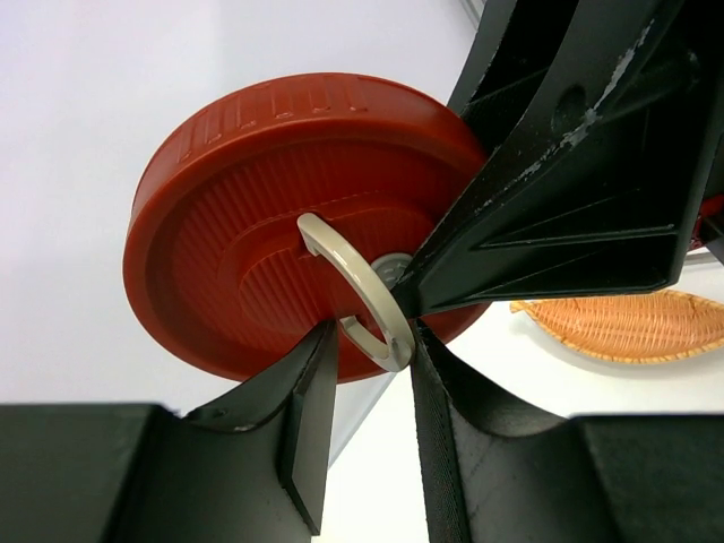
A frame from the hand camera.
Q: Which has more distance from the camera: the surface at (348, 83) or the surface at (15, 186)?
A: surface at (15, 186)
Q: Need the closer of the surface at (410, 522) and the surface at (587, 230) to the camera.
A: surface at (587, 230)
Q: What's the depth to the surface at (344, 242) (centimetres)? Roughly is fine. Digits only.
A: 11
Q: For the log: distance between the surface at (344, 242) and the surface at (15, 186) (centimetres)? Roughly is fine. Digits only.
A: 51
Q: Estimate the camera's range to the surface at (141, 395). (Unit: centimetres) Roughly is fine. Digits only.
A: 57
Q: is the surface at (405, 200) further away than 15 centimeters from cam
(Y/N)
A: N
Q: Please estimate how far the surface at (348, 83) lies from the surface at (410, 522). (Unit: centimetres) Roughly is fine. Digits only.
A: 61
